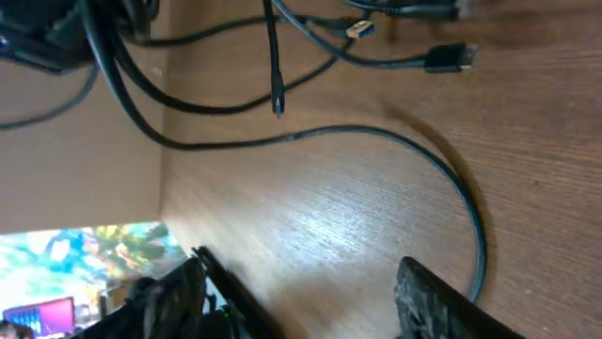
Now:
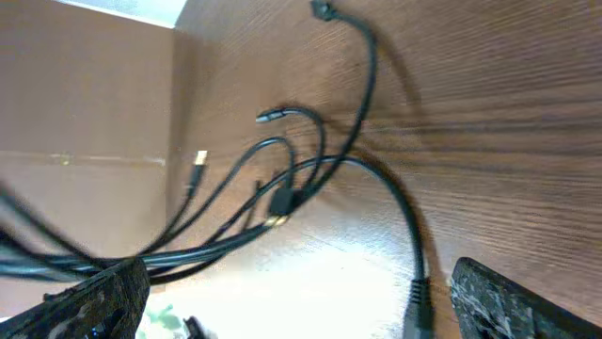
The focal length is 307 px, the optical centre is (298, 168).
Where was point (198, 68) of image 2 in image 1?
out of view
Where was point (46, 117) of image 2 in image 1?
out of view
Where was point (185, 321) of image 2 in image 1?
[194, 249]
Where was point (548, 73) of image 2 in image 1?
out of view
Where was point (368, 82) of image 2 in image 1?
out of view
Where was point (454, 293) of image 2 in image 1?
on the gripper
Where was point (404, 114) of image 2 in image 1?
out of view
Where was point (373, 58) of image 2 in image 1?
out of view
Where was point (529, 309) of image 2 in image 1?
on the gripper
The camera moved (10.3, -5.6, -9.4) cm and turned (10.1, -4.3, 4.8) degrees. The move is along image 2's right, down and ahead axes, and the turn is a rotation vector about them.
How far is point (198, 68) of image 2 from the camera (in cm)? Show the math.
Match in image 1: out of view, so can't triangulate
Depth ~ 65.4 cm
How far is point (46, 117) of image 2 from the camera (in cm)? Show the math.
Match in image 1: out of view, so can't triangulate
Depth ~ 78.4 cm
